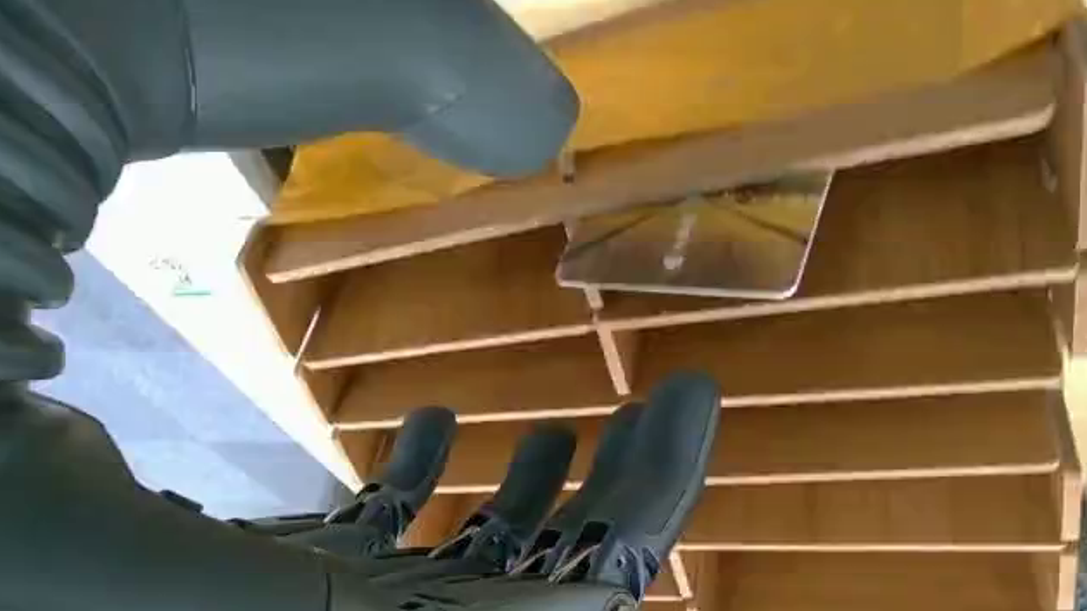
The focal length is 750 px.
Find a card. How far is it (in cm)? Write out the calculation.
Position in the image: (699, 240)
Edge pixels: (568, 236), (810, 236)
Apparent size = 810 - 568 = 242 px
Physical size: about 5.7 cm
Depth = focal length * physical size / apparent size = 750 * 5.7 / 242 = 17.7 cm
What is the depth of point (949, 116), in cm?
14.9
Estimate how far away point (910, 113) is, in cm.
15.4
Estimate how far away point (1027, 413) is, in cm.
19.3
